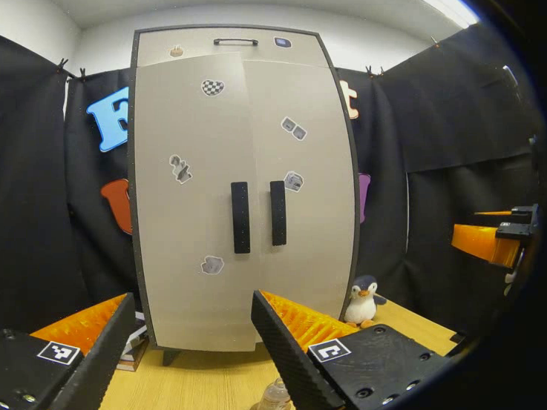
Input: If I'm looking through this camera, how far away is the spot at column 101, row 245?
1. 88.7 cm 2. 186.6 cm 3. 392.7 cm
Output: 1. 88.7 cm
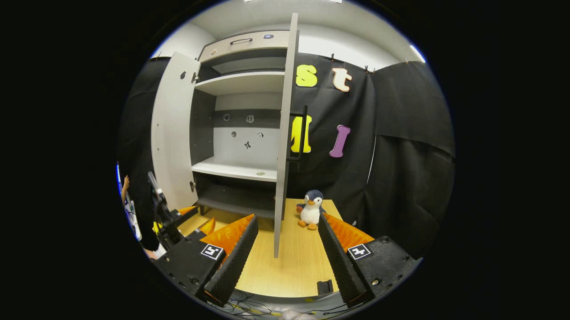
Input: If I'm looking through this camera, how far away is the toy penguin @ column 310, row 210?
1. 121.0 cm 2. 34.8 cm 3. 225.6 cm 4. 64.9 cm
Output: 4. 64.9 cm
